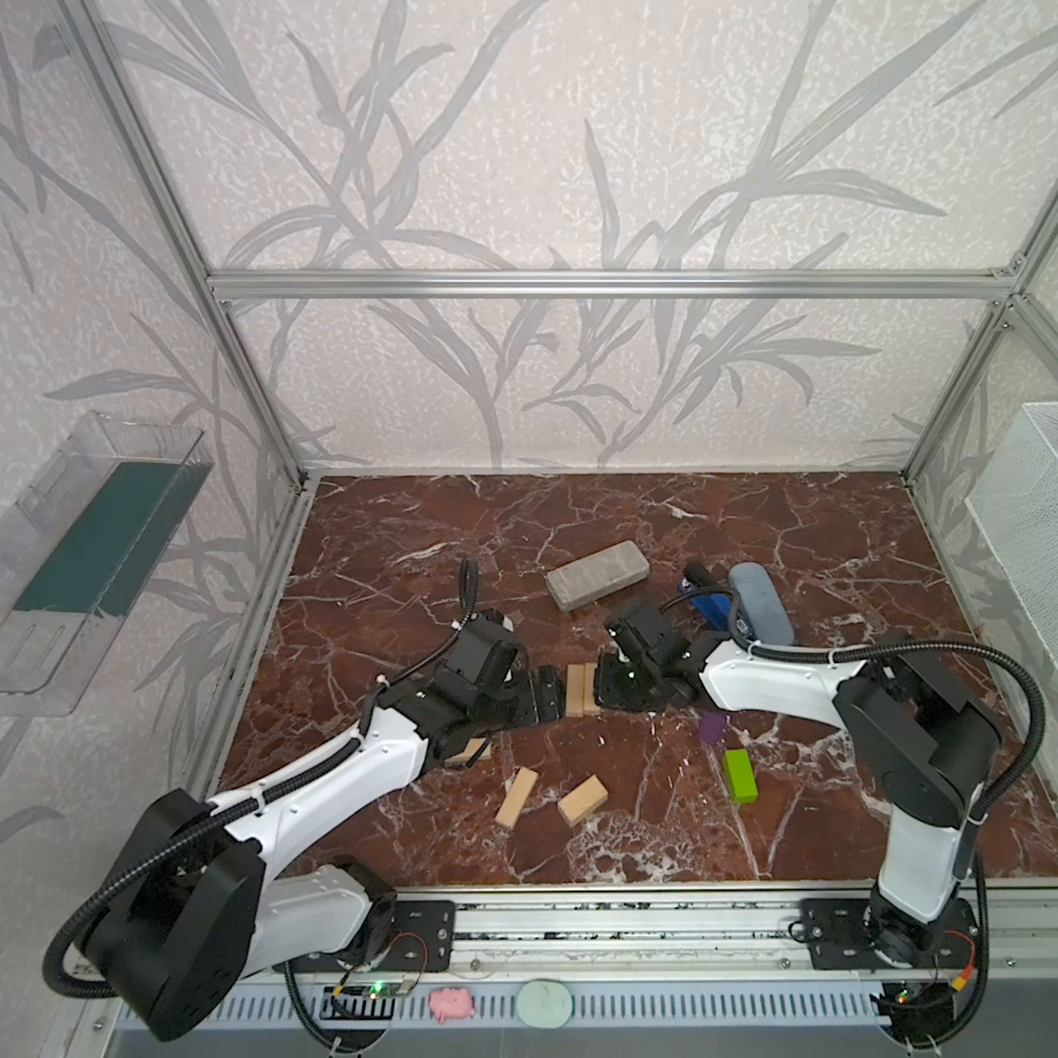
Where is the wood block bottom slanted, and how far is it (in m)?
(525, 779), 0.863 m
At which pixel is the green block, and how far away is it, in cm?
(739, 764), 86.9 cm
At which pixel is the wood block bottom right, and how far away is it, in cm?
(592, 793), 83.8 cm
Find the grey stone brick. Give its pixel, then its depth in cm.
(574, 584), 103.9 cm
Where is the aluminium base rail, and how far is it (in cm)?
(590, 936), 76.3 cm
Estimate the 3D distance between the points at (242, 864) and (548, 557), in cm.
73.8
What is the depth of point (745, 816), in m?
0.84
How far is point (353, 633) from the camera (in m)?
1.02
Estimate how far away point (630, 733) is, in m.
0.91
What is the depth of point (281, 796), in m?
0.47
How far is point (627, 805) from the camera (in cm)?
85.2
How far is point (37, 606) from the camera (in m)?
0.66
